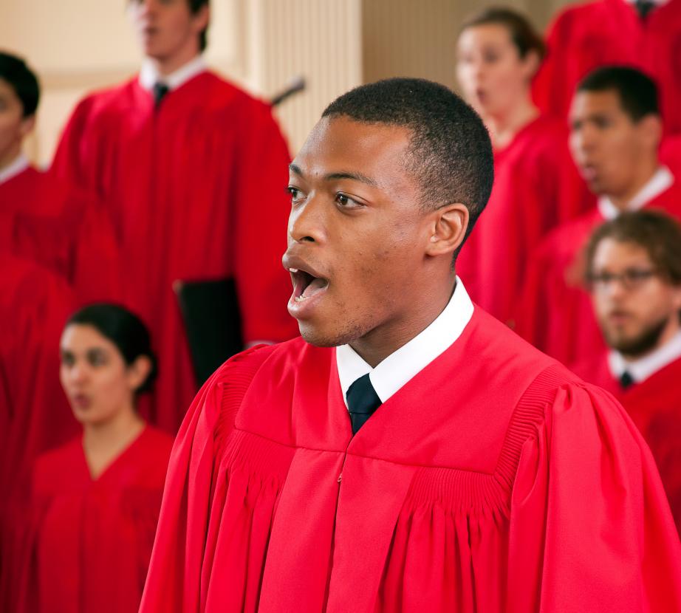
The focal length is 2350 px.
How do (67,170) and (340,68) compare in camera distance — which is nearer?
(67,170)

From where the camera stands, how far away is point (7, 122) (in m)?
7.76

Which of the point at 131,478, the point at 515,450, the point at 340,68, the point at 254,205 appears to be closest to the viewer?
the point at 515,450

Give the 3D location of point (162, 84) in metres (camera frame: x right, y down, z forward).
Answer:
(-0.61, -0.76, 8.09)

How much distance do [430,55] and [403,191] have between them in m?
9.95

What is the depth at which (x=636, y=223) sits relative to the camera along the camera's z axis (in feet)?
22.9

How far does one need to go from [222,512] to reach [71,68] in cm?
971

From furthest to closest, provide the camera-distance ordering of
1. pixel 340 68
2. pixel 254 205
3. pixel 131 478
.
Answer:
pixel 340 68, pixel 254 205, pixel 131 478

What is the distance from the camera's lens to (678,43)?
8.93m

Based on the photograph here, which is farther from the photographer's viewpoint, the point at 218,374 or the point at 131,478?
the point at 131,478

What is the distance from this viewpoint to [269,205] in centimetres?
772

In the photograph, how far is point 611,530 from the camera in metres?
2.92

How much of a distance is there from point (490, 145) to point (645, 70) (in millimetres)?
5887

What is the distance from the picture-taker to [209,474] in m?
3.33

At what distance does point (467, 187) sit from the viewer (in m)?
3.16

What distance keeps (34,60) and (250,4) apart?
5.35 ft

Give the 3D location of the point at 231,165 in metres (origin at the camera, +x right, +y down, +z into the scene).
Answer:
(-0.37, -0.47, 7.88)

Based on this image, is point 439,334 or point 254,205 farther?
point 254,205

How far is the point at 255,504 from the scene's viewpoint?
3.25 m

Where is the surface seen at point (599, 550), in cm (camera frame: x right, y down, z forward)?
(32, 30, 287)

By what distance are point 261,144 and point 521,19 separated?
160 cm

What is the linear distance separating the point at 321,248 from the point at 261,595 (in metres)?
0.50

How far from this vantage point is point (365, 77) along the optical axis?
40.1ft
